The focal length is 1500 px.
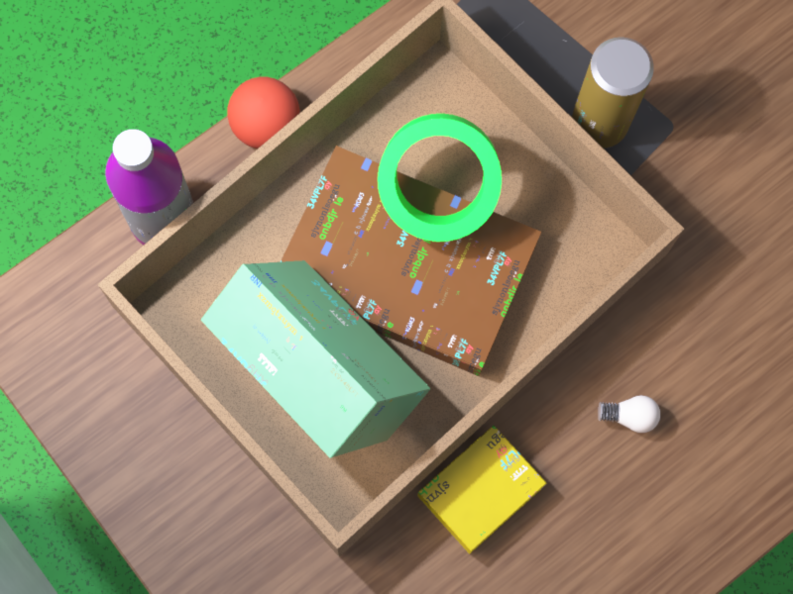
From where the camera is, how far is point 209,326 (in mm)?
1217

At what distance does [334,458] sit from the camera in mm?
1294

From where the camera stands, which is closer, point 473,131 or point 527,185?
point 473,131

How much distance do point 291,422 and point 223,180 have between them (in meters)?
0.22

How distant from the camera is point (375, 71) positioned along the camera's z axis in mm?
1331

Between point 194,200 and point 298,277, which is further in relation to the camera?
point 194,200

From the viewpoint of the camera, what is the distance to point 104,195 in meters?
2.09

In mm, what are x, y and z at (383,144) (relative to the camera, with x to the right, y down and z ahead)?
(-12, -140, 1370)

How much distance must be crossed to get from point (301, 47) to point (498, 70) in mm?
860

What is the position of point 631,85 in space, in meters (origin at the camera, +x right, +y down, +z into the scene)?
(0.196, -0.177, 1.248)

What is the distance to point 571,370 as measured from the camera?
52.05 inches

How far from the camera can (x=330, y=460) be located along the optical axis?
1.29m

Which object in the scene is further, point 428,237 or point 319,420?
point 428,237

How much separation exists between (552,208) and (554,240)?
0.03 meters

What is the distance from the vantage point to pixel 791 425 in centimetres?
131.3

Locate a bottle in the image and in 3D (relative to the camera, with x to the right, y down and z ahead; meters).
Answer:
[147, 183], at (-0.201, -0.091, 1.203)

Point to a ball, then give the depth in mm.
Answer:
[261,110], 1312 mm

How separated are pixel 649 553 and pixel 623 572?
0.03 meters

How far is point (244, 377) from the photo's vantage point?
1.31m
